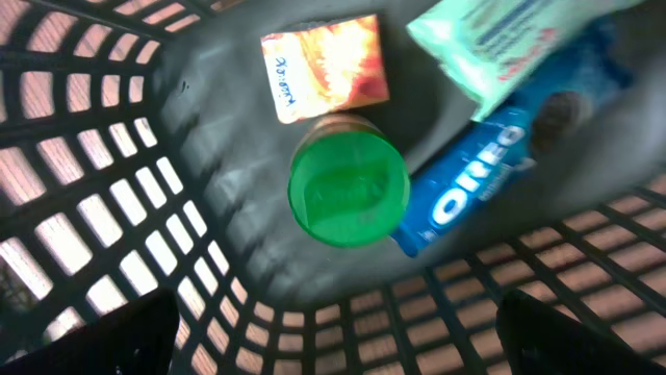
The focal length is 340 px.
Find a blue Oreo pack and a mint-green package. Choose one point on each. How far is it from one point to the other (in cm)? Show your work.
Blue Oreo pack: at (463, 178), depth ≈ 24.2 cm
Mint-green package: at (491, 38), depth ≈ 21.5 cm
Difference in the image plane ≈ 9.0 cm
Depth difference = 24.2 - 21.5 = 2.7 cm
Straight-line distance = √(difference in the image plane² + depth difference²) = √(9.0² + 2.7²) = 9.4 cm
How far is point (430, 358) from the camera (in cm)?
21.3
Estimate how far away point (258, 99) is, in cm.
24.2
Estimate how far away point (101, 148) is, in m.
0.18
